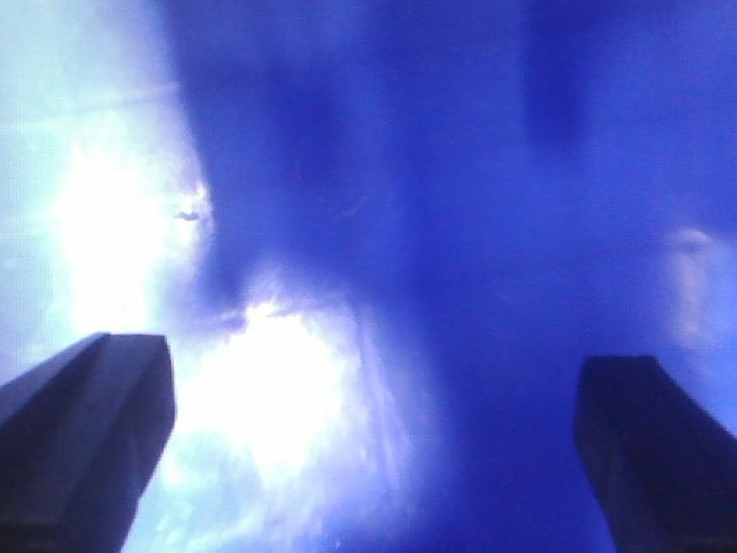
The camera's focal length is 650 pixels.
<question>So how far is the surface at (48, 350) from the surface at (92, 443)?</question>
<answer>3.9 inches</answer>
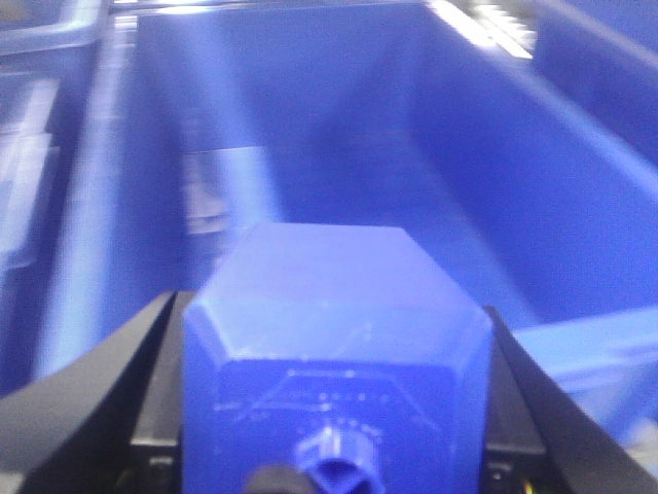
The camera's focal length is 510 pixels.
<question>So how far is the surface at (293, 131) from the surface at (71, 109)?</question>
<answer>10.6 inches</answer>
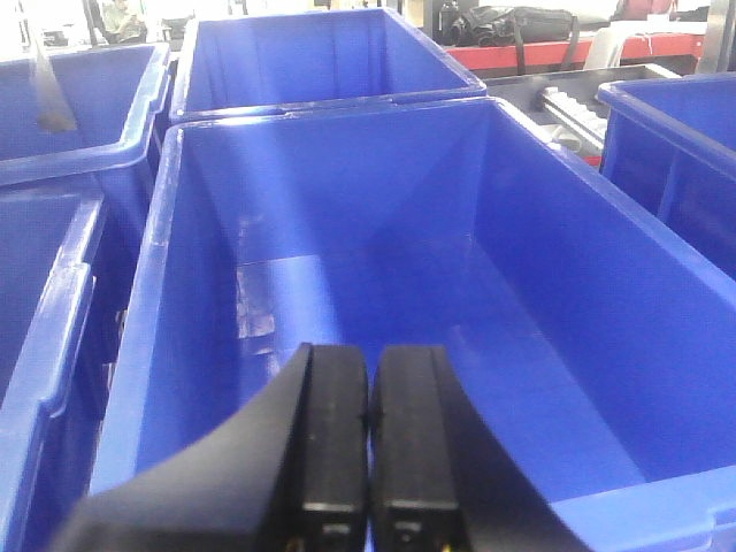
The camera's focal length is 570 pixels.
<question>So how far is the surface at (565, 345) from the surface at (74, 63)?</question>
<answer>27.0 inches</answer>
